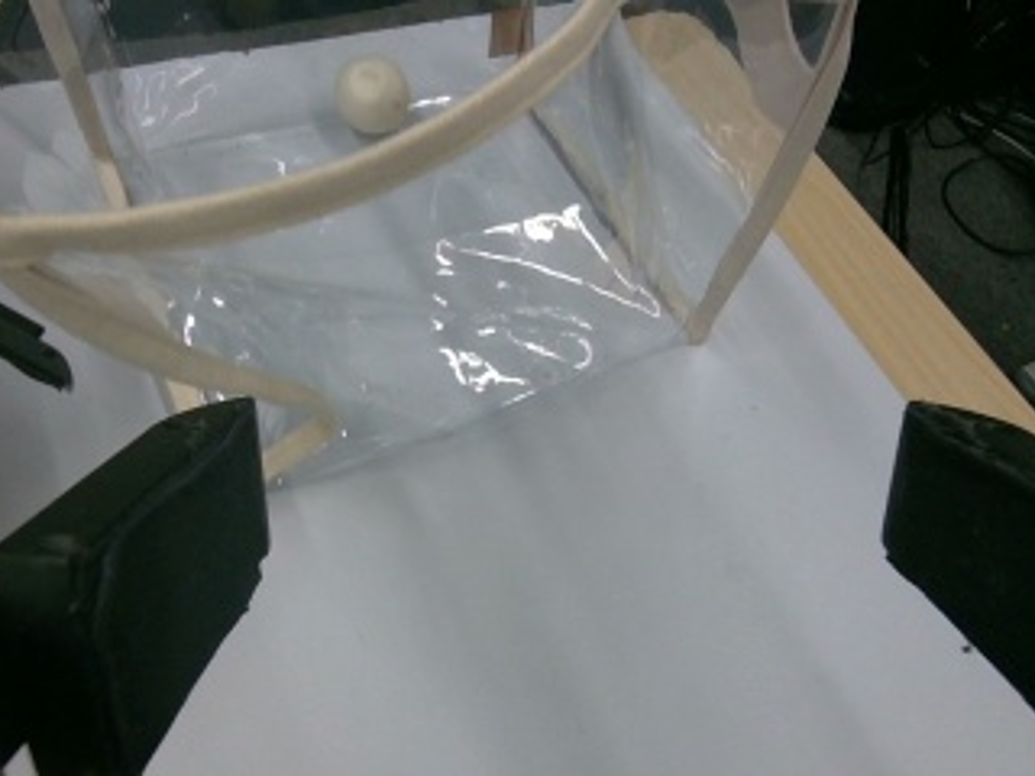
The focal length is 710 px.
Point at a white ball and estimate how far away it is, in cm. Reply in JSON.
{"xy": [373, 88], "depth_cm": 41.5}
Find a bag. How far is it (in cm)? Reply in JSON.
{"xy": [386, 279], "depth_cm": 35.3}
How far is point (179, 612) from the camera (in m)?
0.069
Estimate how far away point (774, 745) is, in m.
0.277
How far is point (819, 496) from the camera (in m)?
0.334
